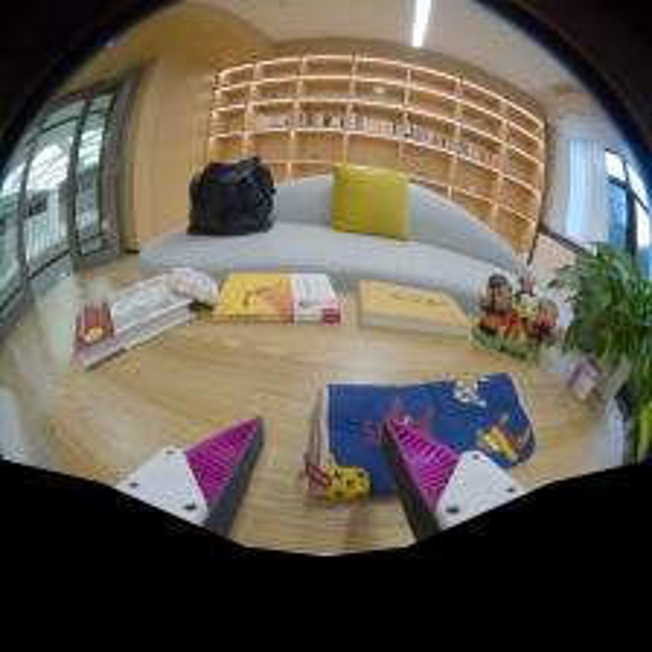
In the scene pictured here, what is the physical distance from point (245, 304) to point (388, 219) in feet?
3.262

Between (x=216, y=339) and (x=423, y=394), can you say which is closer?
(x=423, y=394)

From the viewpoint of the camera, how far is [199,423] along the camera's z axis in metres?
0.224

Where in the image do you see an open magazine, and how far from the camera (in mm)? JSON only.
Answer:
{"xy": [141, 307], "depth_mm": 320}

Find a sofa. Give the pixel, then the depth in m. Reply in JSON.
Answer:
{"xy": [356, 260], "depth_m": 0.830}

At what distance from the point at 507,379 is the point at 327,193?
1.222 m

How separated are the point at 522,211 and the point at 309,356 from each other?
336.8 cm

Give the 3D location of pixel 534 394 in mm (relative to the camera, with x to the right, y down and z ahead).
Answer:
(342, 114, 298)

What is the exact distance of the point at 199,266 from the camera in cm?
74.4

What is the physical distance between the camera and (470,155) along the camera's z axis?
6.425 ft

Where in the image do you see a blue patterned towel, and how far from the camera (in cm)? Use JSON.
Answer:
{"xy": [443, 417], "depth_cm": 24.8}

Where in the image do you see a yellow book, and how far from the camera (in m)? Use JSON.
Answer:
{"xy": [408, 304], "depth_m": 0.441}

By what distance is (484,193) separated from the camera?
87.03 inches

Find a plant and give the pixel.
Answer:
(606, 301)

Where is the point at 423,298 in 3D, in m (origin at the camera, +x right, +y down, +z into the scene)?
(0.189, -0.052, 0.469)

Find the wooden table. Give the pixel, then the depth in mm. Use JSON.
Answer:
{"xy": [176, 379], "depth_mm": 266}

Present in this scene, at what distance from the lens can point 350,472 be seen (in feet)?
0.619

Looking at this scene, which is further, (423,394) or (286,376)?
(286,376)

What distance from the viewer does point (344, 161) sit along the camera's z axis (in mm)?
2226

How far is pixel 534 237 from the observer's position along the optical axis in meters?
2.136

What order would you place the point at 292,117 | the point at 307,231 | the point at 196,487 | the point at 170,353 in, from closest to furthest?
1. the point at 196,487
2. the point at 170,353
3. the point at 307,231
4. the point at 292,117

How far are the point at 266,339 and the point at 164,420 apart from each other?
18.3 cm

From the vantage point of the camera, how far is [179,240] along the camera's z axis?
2.946 ft
